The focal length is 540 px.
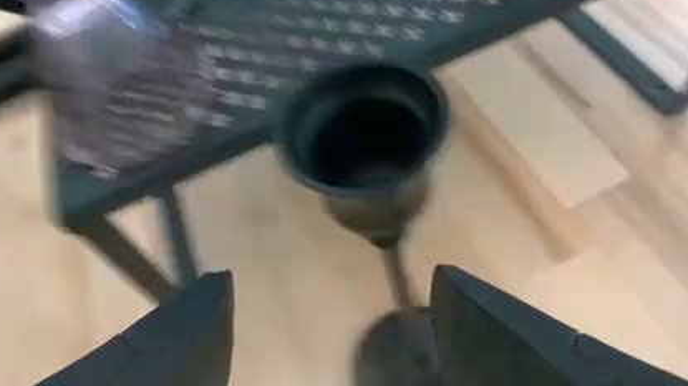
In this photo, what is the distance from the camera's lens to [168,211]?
350 mm

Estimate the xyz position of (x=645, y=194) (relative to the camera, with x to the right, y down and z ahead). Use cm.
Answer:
(16.0, 0.1, 30.4)

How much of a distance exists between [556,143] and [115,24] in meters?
0.255

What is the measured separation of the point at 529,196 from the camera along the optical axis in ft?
1.034

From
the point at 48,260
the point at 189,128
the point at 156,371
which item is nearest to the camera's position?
the point at 156,371

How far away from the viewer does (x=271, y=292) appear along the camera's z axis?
308 millimetres

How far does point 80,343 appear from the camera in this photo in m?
0.310

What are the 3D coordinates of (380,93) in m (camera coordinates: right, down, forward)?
(0.011, -0.032, 0.175)

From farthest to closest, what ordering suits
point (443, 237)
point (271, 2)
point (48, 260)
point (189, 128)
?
point (48, 260), point (443, 237), point (271, 2), point (189, 128)

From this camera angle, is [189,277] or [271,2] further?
[189,277]

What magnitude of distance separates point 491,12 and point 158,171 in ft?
0.451

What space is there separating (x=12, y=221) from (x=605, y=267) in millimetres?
388

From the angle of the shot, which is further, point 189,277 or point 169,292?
point 189,277

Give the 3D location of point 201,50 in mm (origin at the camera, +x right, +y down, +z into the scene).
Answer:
(-59, -59, 217)

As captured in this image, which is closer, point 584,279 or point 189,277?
point 584,279

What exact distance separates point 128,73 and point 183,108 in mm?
24

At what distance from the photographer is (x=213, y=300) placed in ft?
0.275

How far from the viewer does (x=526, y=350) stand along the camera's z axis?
0.075 metres

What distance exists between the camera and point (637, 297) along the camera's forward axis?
0.908 feet

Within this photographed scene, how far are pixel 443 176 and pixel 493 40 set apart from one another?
5.24 inches

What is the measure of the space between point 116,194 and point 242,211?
0.150 metres

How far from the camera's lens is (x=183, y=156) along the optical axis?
0.641ft

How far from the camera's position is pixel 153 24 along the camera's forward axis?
198mm
